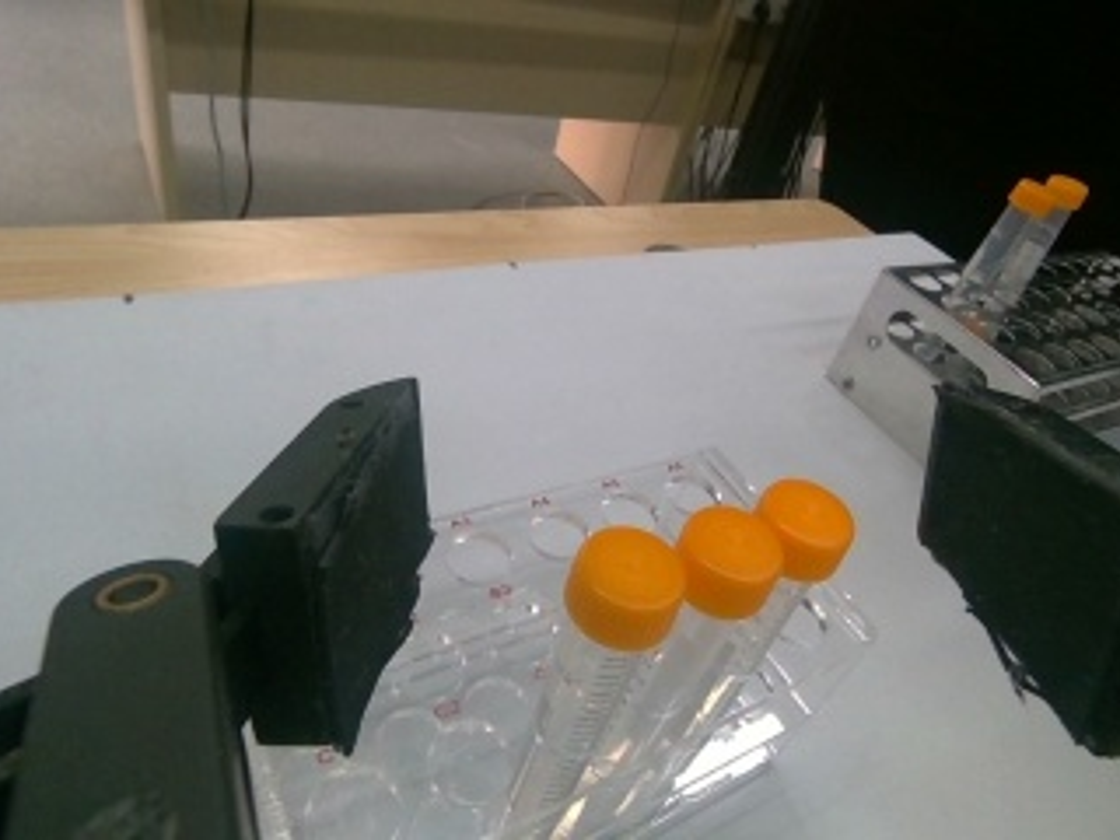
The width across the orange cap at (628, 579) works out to 0.019 m.
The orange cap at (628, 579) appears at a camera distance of 0.135 m.
